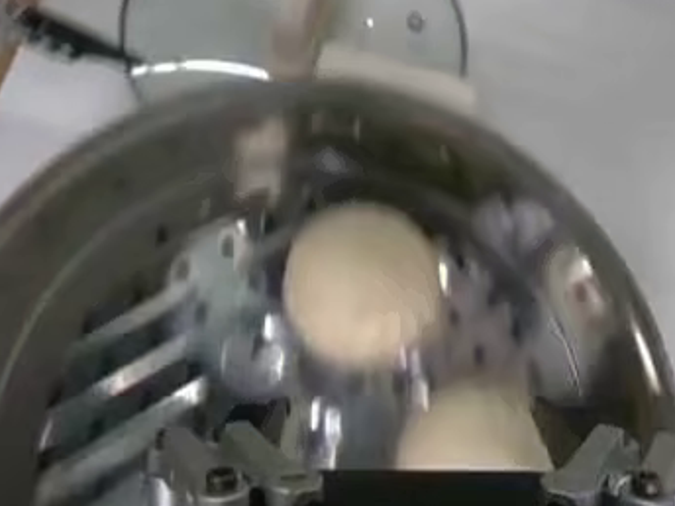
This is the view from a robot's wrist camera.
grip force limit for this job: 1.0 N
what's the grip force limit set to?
the grip force limit is 1.0 N.
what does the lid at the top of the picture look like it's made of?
it looks like clear glass with a metal rim.
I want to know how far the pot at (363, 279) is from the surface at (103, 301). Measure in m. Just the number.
0.128
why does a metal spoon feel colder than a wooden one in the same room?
metal carries heat away from your hand faster than wood does.
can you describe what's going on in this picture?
the camera is looking down into a shiny metal pot or steamer with two pale round things in it, maybe buns. gripper parts show along the bottom edge, and a clear lid sits on the light surface behind. the picture is pretty blurry.
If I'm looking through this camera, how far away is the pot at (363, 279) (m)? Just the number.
0.284
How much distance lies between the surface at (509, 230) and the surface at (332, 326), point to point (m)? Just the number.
0.095
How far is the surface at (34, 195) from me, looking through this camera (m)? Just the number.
0.252
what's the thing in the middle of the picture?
a pale round thing, maybe a bun
